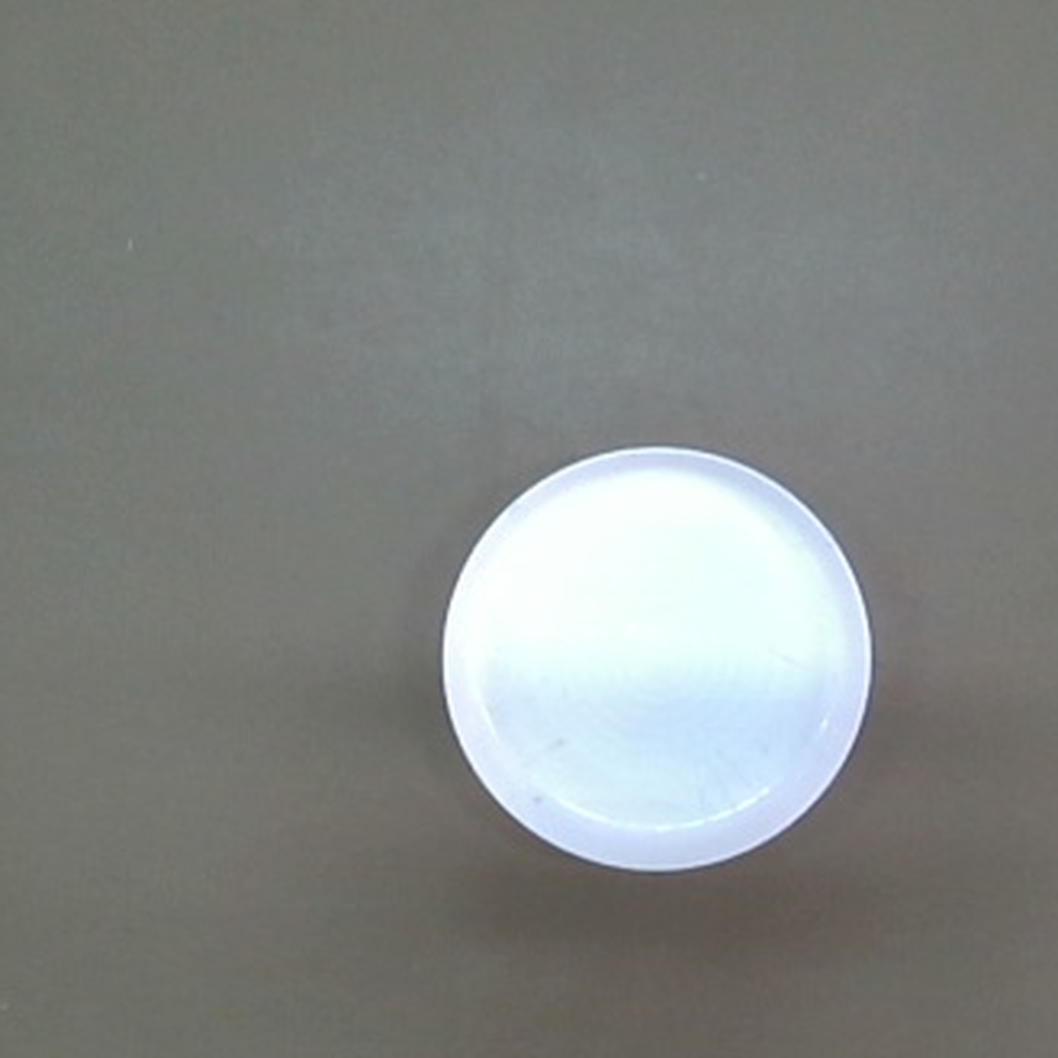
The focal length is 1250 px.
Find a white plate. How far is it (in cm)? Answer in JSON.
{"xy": [654, 631], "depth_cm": 54.5}
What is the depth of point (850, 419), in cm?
53.6
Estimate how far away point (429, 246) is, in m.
0.520
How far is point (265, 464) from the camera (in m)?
0.535
